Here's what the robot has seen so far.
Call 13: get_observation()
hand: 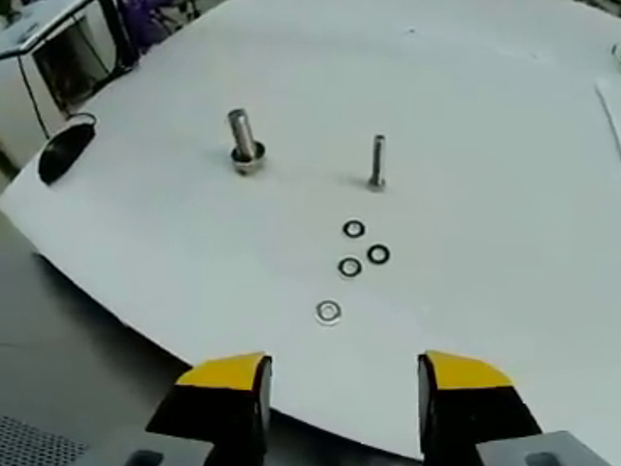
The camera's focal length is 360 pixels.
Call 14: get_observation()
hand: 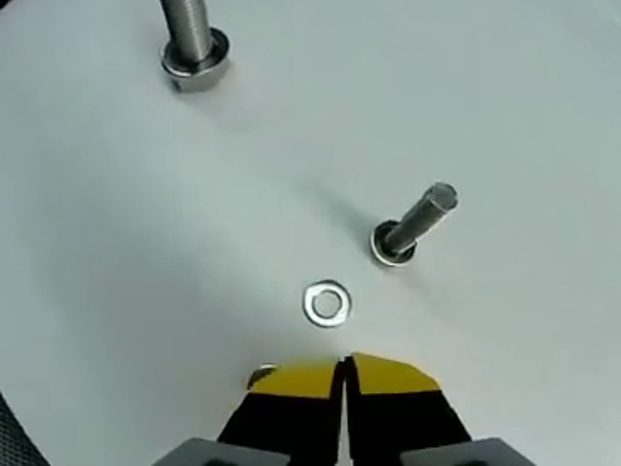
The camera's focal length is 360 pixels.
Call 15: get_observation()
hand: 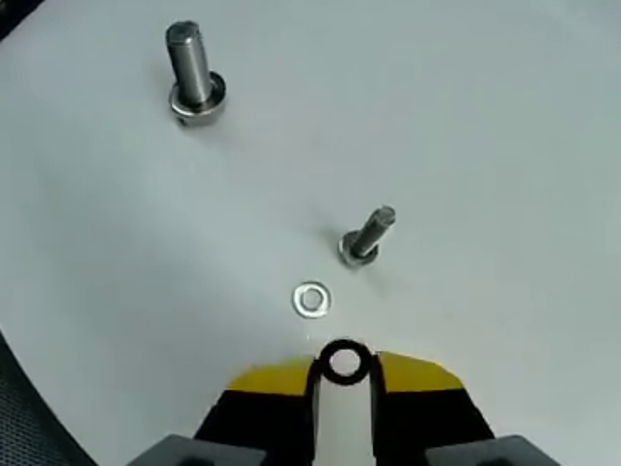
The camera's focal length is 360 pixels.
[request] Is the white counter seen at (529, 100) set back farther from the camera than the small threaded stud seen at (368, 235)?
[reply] yep
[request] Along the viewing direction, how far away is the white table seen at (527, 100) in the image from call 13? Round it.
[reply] 39 centimetres
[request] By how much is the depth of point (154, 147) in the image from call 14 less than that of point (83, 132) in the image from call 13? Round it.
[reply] 28 centimetres
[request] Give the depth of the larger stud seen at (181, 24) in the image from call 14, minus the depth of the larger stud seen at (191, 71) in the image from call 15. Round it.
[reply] -4 centimetres
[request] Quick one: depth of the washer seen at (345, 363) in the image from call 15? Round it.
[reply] 18 centimetres
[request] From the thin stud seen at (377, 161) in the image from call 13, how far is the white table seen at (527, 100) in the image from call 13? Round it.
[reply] 27 centimetres
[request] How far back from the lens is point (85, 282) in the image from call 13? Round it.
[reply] 31 centimetres
